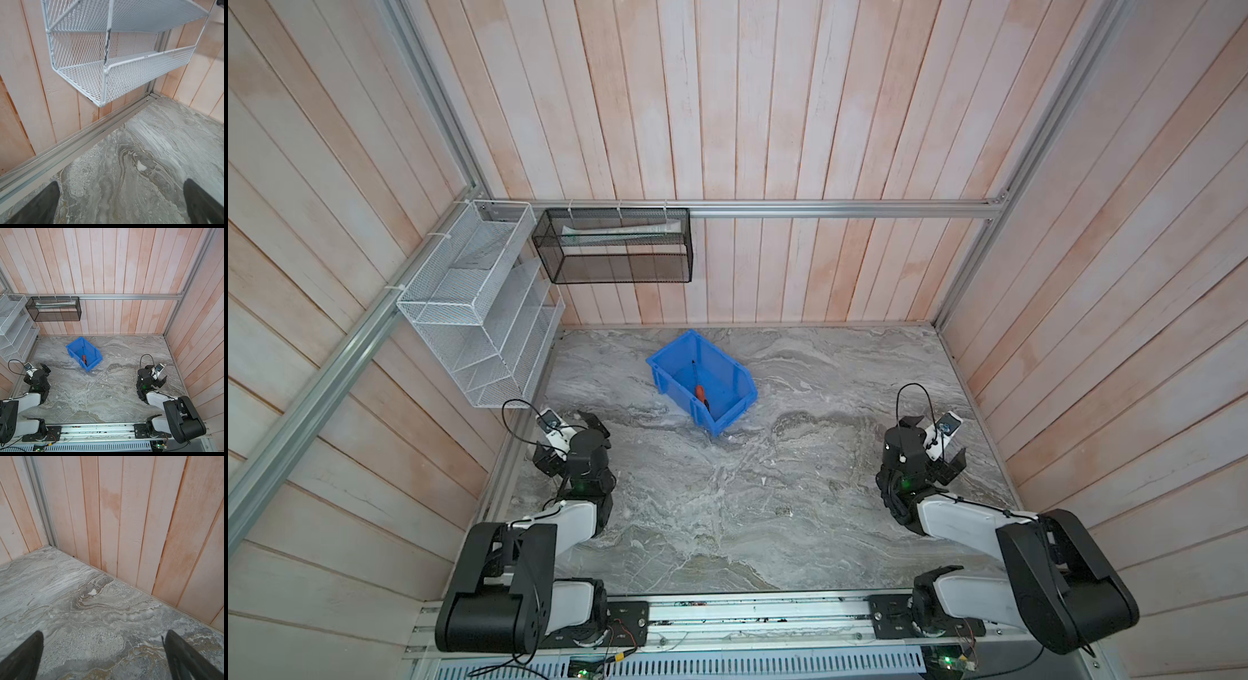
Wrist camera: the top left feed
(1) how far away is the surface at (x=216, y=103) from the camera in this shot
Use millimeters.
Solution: 396 mm
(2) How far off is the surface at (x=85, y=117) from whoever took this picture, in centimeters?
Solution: 37 cm
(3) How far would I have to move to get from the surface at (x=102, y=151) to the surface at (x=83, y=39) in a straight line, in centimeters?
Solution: 21 cm
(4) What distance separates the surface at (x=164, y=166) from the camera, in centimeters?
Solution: 25 cm
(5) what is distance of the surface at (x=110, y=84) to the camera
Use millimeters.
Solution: 151 mm
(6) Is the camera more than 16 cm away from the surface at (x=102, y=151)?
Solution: yes
